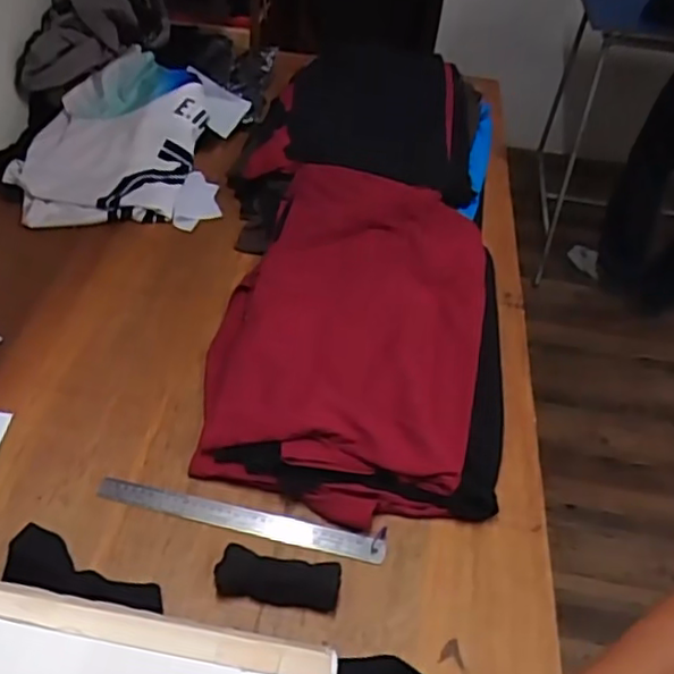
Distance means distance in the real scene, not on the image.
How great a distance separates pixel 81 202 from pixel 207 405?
46.8cm

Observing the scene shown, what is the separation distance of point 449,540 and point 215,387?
34.4 cm

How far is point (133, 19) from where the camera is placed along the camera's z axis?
1287mm

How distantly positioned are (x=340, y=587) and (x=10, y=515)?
368 millimetres

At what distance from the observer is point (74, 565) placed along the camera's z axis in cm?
74.3

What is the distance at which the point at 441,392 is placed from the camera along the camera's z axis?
3.002 feet

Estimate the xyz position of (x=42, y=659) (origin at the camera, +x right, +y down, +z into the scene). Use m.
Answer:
(-0.212, 0.232, 0.510)

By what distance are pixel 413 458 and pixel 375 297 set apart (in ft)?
0.866

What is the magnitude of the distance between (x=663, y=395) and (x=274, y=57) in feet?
4.796

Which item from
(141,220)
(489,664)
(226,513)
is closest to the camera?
(489,664)

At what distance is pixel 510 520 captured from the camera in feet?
2.746

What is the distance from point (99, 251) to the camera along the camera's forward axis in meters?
1.072

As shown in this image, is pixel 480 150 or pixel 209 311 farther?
pixel 480 150

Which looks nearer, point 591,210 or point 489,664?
point 489,664

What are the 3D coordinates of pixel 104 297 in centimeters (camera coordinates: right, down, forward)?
(-32.8, -5.5, 99.8)

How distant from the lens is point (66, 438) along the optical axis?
836 mm

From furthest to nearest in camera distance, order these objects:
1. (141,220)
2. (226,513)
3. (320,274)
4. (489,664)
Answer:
(141,220) > (320,274) > (226,513) > (489,664)

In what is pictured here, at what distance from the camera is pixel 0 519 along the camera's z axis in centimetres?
77.1

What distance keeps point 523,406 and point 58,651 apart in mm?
656

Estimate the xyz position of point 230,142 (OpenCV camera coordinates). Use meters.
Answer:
(-0.195, -0.357, 1.300)

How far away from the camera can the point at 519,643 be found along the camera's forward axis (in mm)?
741

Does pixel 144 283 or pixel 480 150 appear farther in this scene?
pixel 480 150

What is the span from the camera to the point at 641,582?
5.468ft
